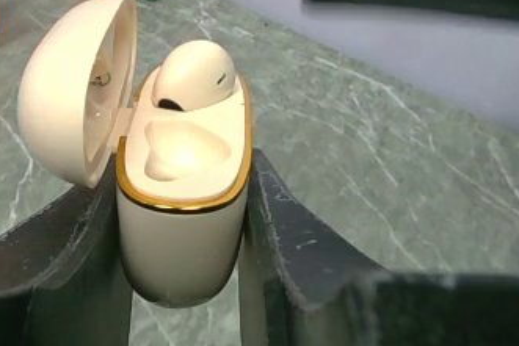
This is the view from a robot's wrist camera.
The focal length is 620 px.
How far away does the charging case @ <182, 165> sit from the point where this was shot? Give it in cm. 10.5 cm.
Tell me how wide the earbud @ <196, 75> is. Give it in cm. 1.6 cm.
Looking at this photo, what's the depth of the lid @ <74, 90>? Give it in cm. 9.3 cm.
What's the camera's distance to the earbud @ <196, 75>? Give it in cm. 11.7 cm.
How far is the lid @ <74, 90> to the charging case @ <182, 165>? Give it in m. 0.024 m.
